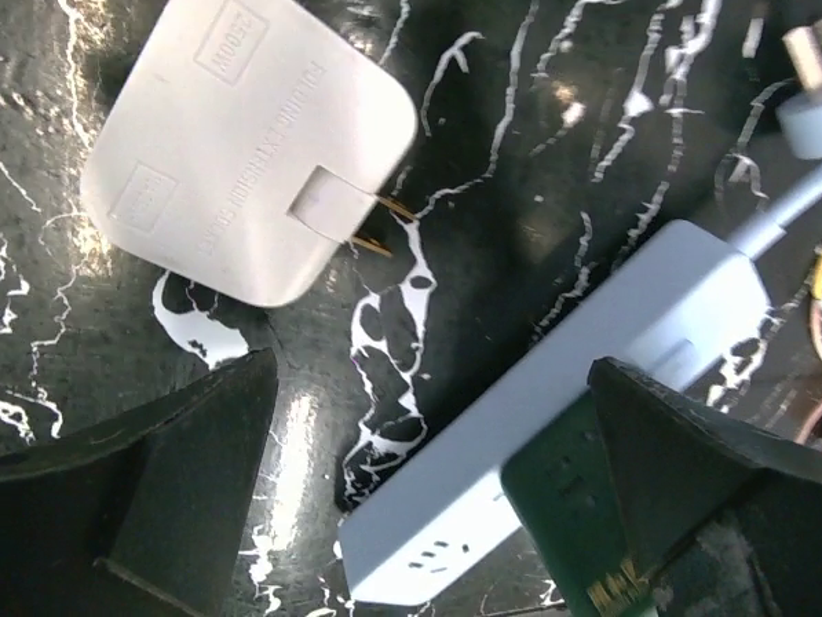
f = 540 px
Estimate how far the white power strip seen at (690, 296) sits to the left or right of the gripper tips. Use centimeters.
Right by 7.7 centimeters.
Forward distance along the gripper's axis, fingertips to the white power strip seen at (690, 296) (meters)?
Approximately 0.023 meters.
